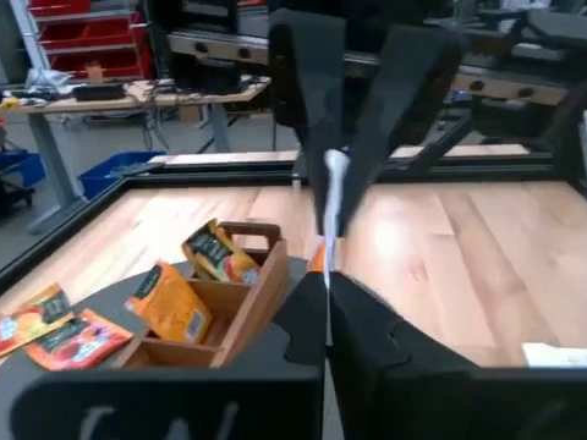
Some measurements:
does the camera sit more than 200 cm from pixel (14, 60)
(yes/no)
yes
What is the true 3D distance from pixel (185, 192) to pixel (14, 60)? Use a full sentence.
The Euclidean distance from pixel (185, 192) to pixel (14, 60) measures 517.1 cm.
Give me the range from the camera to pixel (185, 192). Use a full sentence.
As far as I can tell, pixel (185, 192) is 67.2 cm from the camera.
